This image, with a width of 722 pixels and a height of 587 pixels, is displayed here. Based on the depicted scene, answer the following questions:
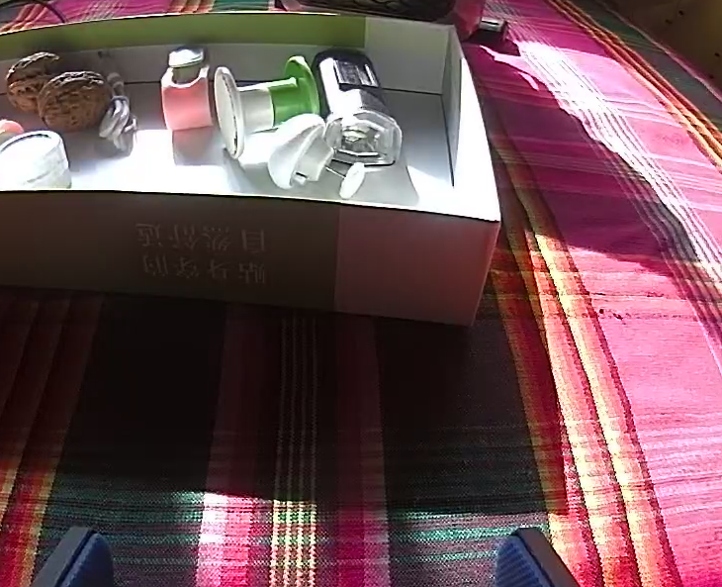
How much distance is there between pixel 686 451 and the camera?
0.138 metres

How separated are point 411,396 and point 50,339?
97mm

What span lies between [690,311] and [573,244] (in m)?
0.045

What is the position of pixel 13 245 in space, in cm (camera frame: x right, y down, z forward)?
(-9.4, -1.6, 14.7)

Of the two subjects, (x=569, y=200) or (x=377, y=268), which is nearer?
(x=377, y=268)

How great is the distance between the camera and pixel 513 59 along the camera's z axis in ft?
1.043

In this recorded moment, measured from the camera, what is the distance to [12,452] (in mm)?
124

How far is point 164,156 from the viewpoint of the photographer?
8.41 inches

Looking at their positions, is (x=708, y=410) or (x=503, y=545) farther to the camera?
(x=708, y=410)

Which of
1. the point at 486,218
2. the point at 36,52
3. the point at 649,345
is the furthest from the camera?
the point at 36,52

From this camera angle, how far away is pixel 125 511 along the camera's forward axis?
0.117 metres

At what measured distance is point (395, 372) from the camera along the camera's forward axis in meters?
0.150

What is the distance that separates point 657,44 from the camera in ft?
1.307

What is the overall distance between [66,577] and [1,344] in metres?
0.088

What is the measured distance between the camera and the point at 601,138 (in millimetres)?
259

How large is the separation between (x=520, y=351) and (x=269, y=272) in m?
0.069

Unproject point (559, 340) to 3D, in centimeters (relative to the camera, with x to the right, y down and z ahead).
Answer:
(5.5, 1.2, 16.2)

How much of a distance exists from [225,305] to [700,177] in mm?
216

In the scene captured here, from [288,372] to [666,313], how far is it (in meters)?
0.118

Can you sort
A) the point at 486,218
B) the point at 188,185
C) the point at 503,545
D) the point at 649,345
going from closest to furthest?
the point at 503,545 → the point at 486,218 → the point at 649,345 → the point at 188,185

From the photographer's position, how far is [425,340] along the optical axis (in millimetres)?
158

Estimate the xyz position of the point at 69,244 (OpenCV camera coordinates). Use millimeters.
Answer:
(-76, -15, 147)

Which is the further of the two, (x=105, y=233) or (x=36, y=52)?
(x=36, y=52)
